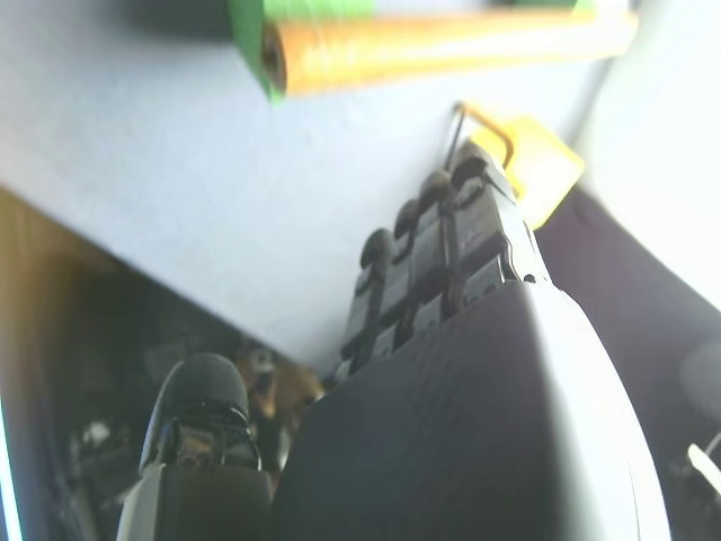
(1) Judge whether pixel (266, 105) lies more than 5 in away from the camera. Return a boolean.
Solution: true
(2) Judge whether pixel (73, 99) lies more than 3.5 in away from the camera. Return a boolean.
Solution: true
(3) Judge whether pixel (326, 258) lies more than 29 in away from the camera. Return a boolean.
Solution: false
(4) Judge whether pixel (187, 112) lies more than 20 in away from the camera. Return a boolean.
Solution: false
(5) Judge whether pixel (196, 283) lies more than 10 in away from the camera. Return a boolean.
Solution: true
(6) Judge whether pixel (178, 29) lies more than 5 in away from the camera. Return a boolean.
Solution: true
